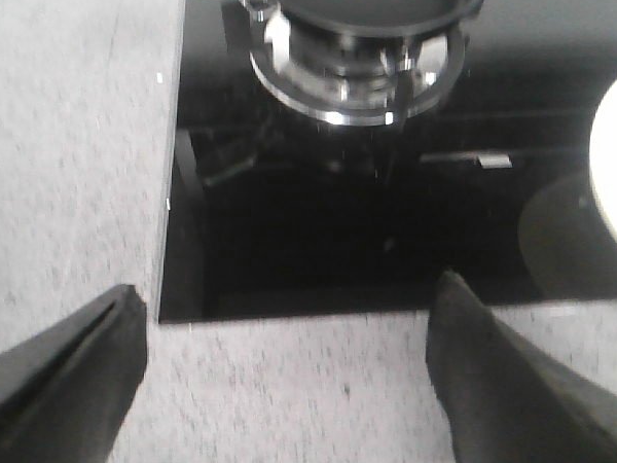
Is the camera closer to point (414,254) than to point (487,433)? No
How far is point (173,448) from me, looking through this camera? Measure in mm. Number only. 272
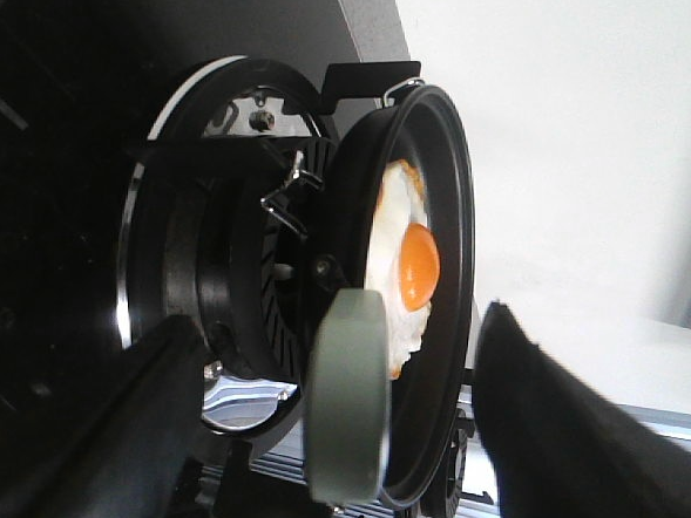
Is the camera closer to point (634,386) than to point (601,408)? No
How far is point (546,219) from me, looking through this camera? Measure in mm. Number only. 660
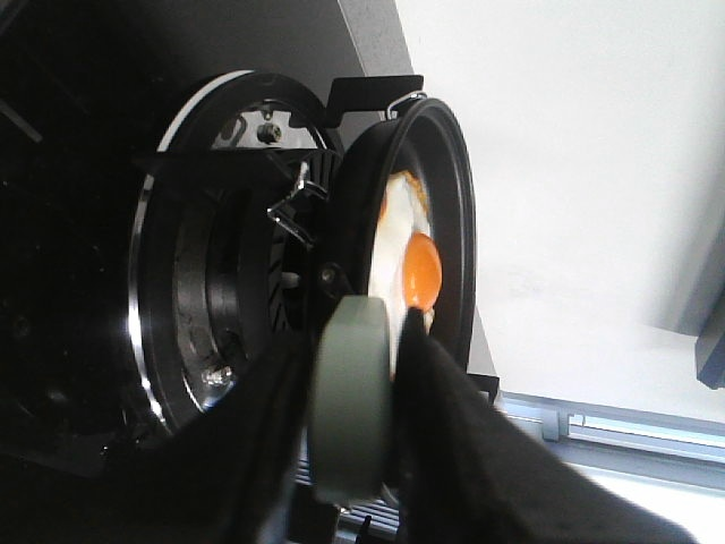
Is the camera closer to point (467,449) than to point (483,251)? Yes
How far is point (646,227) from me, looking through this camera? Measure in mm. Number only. 614
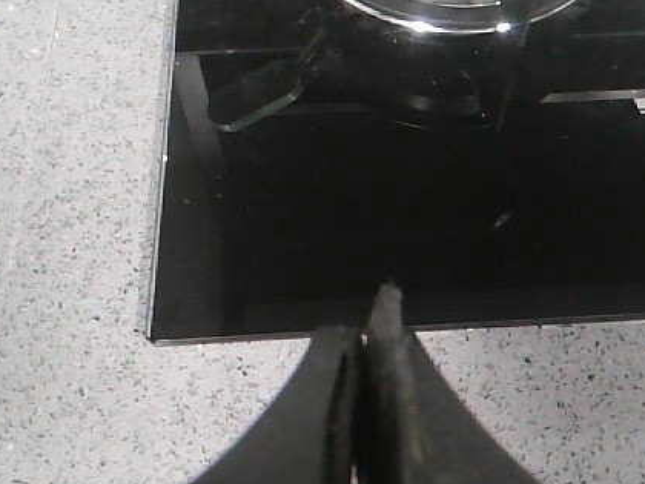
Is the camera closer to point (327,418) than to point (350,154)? Yes
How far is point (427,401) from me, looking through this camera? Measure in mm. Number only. 95
